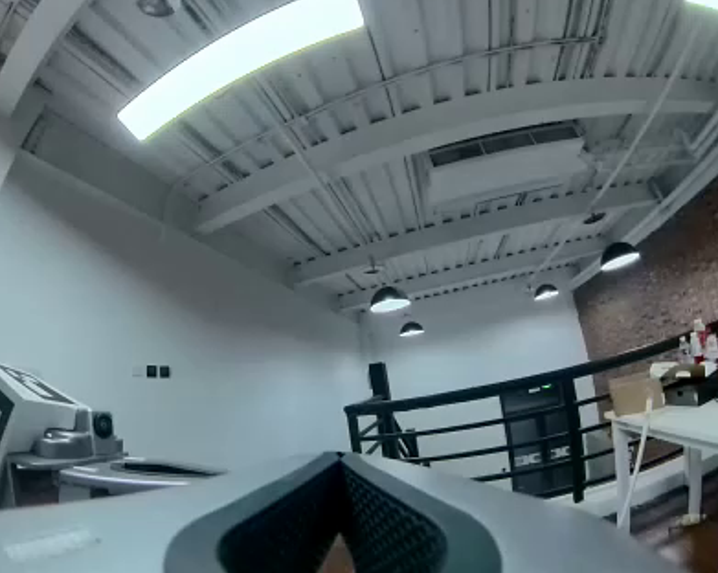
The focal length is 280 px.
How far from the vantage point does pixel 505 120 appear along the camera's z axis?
5.804 feet

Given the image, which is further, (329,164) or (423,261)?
(423,261)

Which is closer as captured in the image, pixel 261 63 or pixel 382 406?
pixel 261 63

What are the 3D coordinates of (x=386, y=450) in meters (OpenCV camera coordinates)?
(0.284, 1.608, 2.442)

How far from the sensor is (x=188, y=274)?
7.486ft

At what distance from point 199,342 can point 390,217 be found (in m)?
2.57

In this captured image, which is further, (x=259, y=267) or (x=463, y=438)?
(x=463, y=438)

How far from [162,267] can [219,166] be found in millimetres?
980

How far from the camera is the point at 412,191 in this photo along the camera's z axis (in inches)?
118.91

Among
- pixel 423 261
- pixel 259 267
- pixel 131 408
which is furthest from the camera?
pixel 423 261

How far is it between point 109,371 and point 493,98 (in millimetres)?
3335

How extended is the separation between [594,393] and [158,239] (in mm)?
8594

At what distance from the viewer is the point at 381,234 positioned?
3766 mm

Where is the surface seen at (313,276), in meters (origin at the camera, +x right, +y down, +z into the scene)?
(-0.676, -0.155, 4.054)

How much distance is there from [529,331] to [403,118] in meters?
5.86

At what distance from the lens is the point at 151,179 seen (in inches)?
77.96

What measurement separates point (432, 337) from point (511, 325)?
1.90m

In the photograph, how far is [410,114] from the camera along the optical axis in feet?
6.43

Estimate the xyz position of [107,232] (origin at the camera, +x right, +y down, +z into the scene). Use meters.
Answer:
(-1.810, -0.438, 1.577)

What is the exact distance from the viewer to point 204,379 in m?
2.18

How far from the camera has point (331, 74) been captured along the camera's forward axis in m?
1.64

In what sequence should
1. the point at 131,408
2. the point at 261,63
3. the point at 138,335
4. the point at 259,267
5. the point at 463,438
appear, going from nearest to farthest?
the point at 261,63
the point at 131,408
the point at 138,335
the point at 259,267
the point at 463,438

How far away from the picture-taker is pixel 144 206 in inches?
74.34
